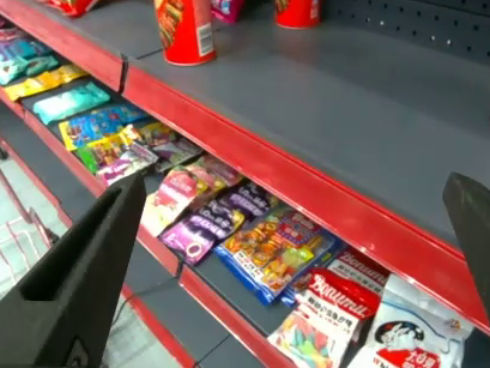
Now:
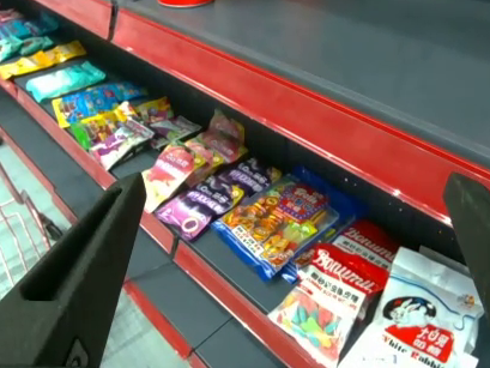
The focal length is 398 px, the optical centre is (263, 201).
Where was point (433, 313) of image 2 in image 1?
[421, 337]
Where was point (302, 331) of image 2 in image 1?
[299, 353]
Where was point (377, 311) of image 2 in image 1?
[370, 334]
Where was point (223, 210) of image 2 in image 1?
[225, 234]
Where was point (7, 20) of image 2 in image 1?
[13, 39]
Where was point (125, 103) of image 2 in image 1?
[129, 126]
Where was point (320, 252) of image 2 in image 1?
[316, 277]
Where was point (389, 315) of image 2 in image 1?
[381, 339]
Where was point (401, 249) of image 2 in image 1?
[392, 276]
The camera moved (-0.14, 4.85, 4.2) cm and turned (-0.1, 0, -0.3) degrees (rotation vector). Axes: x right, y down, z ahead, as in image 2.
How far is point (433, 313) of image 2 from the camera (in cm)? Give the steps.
Match in image 1: (421, 337)
Lens distortion: small
Without the rotation = (421, 337) rotated by (0.1, 0, 0.3) degrees = (420, 337)
Shift in y = 337 − 313 = 24 px
Pixels from centre = 337 − 201 = 136 px
Depth = (focal length × move down − pixels from centre × move ahead) / shift = (398 × 4.85 − 136 × 4.2) / 24 = (1930.3 − 571.2) / 24 = 1359.1 / 24 = 56.6 cm
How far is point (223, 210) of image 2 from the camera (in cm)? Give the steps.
Match in image 1: (225, 234)
Lens distortion: small
Without the rotation = (225, 234) rotated by (0.1, 0, 0.3) degrees = (225, 233)
Shift in y = 233 − 210 = 23 px
Pixels from centre = 233 − 201 = 32 px
Depth = (focal length × move down − pixels from centre × move ahead) / shift = (398 × 4.85 − 32 × 4.2) / 23 = (1930.3 − 134.4) / 23 = 1795.9 / 23 = 78.1 cm
